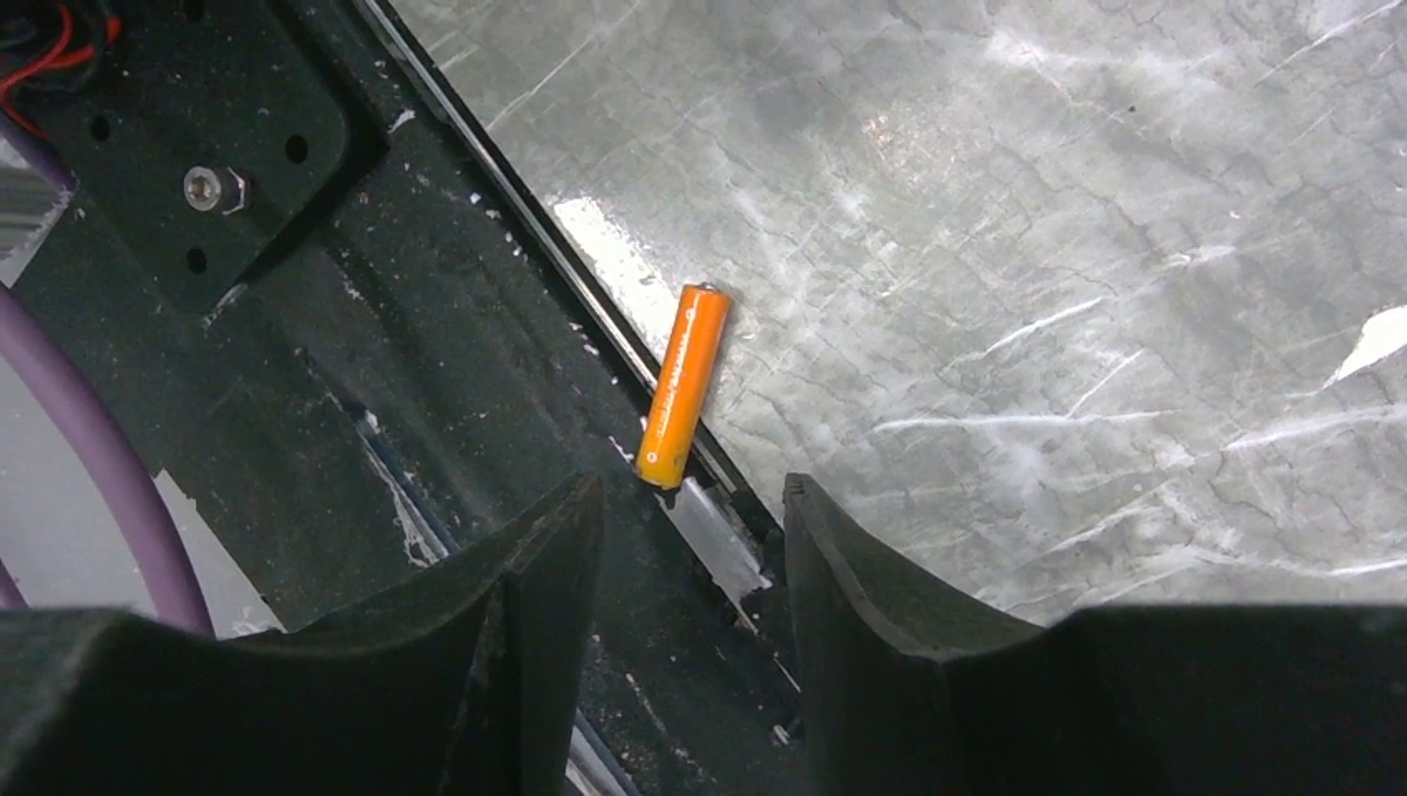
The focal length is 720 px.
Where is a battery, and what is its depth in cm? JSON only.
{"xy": [686, 372], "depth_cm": 15.1}
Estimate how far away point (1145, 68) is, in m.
0.130
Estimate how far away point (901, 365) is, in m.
0.148
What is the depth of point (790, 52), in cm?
14.4
